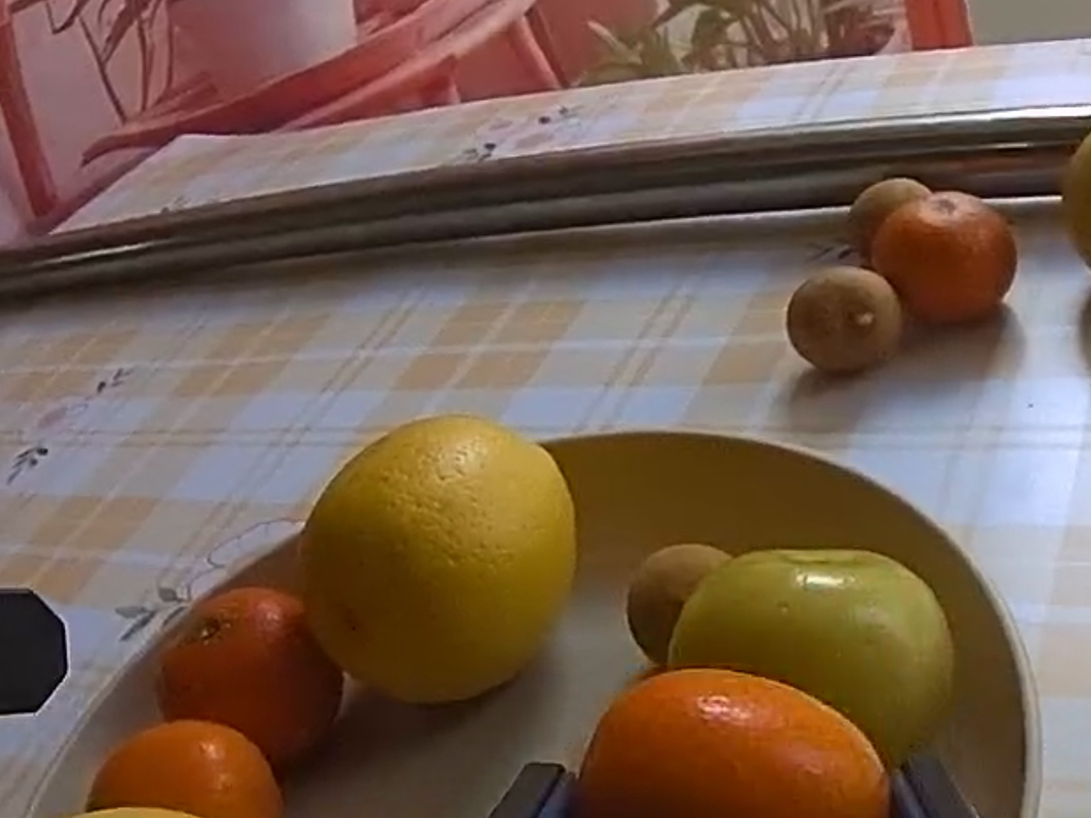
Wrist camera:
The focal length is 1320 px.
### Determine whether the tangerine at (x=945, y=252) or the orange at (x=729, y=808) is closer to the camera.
the orange

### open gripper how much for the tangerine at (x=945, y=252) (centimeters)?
3.4 cm

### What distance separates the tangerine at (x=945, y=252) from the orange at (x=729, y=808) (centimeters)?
22.7 cm

